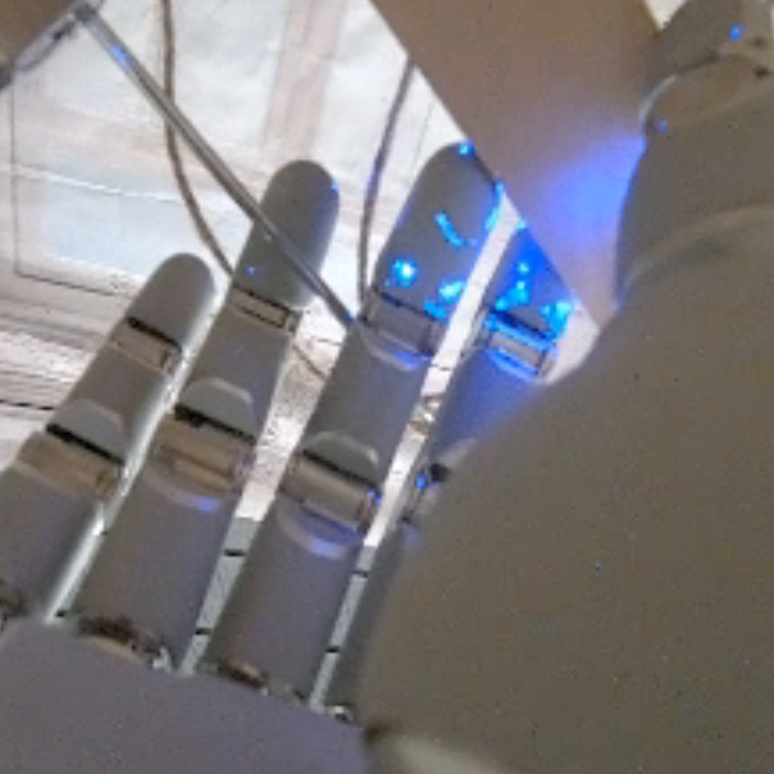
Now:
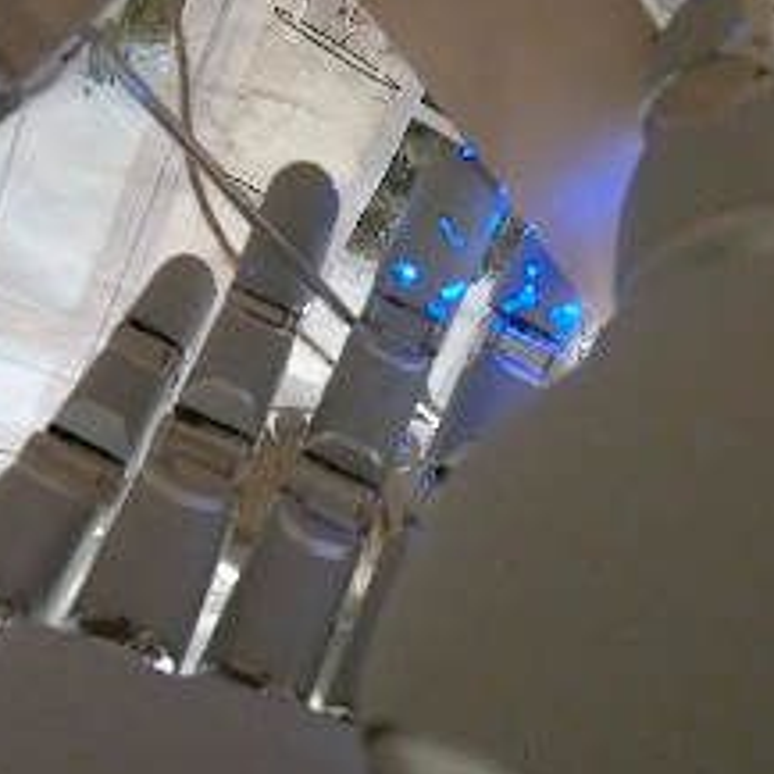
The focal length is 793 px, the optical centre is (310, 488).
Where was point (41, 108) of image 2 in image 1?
hidden
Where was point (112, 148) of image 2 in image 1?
hidden
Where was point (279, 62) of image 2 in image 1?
out of view
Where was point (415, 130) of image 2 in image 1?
out of view
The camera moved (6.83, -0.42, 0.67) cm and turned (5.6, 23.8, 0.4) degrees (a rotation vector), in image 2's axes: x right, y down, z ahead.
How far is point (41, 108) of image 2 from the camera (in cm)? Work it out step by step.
Same point in image 1: hidden, so can't triangulate
Estimated depth: about 54.1 cm
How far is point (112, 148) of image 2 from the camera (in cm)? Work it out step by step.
Same point in image 1: hidden, so can't triangulate
Estimated depth: about 57.1 cm
